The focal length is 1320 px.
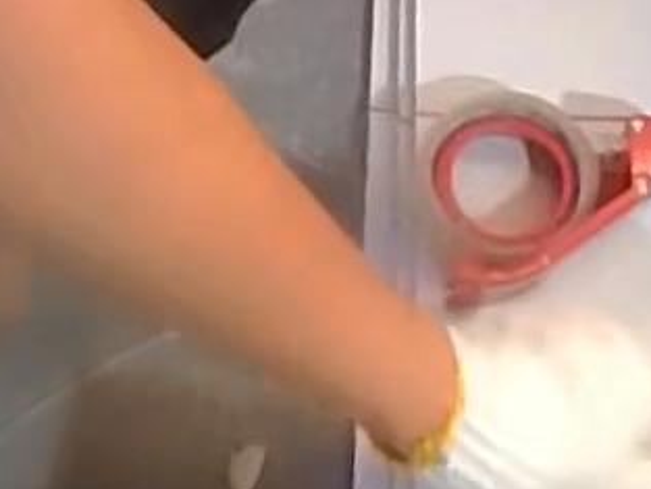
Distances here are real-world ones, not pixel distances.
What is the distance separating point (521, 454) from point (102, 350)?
0.302 metres

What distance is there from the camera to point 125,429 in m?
0.699

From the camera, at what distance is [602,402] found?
0.453 m

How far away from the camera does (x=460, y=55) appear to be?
72.7cm

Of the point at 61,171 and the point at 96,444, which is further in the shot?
the point at 96,444

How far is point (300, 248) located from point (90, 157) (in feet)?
0.233

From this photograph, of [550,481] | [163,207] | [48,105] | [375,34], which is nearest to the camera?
[48,105]

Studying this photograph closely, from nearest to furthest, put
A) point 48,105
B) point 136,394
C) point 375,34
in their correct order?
point 48,105
point 136,394
point 375,34

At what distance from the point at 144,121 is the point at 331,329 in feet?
0.313

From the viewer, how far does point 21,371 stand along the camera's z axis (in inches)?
26.79

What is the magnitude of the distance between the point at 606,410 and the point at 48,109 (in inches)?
9.10

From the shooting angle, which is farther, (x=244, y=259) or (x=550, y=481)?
(x=550, y=481)

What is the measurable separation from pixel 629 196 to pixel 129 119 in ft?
1.260

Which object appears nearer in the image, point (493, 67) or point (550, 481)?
point (550, 481)

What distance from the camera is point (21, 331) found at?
67.2cm

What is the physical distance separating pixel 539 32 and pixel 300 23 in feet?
0.455

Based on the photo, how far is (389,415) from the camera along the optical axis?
422mm

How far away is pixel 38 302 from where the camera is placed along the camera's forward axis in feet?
2.183

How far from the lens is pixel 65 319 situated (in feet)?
2.206

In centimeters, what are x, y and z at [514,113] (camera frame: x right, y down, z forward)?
(9.9, -6.9, 69.2)

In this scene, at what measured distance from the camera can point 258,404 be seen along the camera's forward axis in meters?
0.698

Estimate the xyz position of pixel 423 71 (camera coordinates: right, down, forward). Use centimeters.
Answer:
(5.4, -9.6, 73.1)

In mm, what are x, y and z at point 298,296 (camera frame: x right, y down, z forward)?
(-8, 15, 375)
